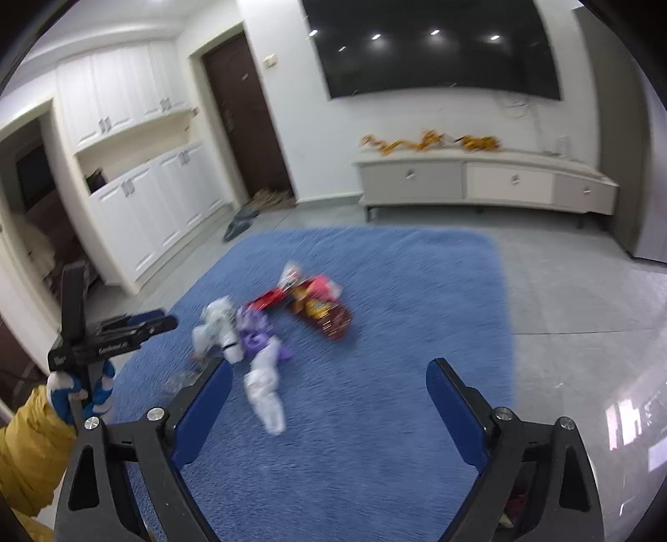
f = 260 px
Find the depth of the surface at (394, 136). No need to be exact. 142cm
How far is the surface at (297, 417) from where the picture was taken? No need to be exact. 24cm
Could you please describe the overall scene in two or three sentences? This is a room with a shiny grey tiled floor, white walls, white built-in cupboards and a dark door. A blue rug in the middle has a small pile of crumpled white, purple, red and brown items on it, and a low cabinet with orange-yellow items on top stands against the far wall. Black gripper jaws with blue pads show at the bottom, and a person's arm in a yellow sleeve holds another black device at the left.
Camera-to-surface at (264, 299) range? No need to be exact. 38cm
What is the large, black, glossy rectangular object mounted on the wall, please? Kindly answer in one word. Television
